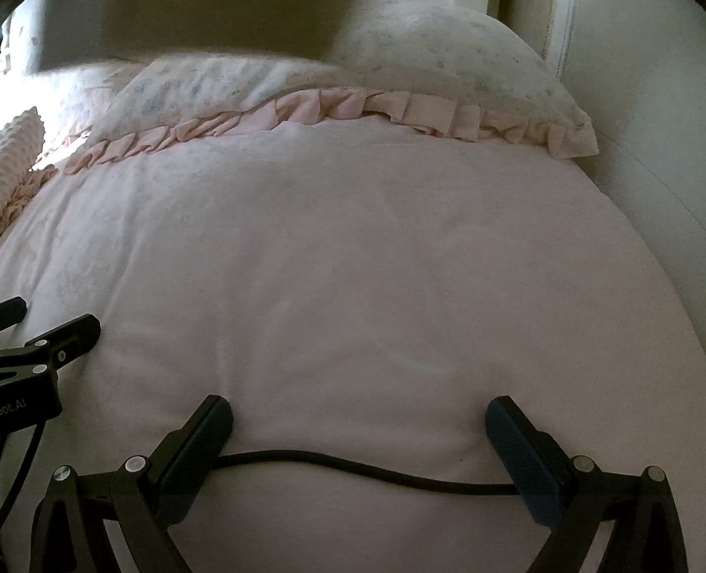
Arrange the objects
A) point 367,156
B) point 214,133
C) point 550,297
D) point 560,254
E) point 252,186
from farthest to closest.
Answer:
1. point 214,133
2. point 367,156
3. point 252,186
4. point 560,254
5. point 550,297

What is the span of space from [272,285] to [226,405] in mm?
59

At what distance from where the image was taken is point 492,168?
0.218 meters

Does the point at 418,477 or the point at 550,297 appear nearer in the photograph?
the point at 418,477

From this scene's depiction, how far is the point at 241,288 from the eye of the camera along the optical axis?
5.19 inches

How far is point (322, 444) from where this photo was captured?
8.8 centimetres

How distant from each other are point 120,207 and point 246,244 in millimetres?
138

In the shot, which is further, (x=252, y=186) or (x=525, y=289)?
(x=252, y=186)

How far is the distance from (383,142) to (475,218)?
120 mm

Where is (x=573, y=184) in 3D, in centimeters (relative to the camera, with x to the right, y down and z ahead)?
(21.1, -10.3, 22.1)

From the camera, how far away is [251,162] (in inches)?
8.44

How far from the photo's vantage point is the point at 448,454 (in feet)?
0.279

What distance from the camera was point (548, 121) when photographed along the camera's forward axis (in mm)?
242

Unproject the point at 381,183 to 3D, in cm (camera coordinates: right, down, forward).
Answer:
(1.8, -6.9, 19.1)

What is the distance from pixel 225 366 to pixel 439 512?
3.65 inches

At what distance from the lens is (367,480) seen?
0.080m

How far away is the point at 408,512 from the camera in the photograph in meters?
0.073

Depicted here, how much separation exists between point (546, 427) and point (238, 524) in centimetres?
11.4

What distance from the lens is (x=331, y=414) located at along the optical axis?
0.313 ft

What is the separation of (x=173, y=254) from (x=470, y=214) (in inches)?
6.92

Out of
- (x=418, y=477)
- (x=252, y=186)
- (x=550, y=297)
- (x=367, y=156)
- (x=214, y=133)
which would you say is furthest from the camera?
(x=214, y=133)

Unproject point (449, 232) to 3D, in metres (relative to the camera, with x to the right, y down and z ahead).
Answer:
(0.053, -0.030, 0.159)
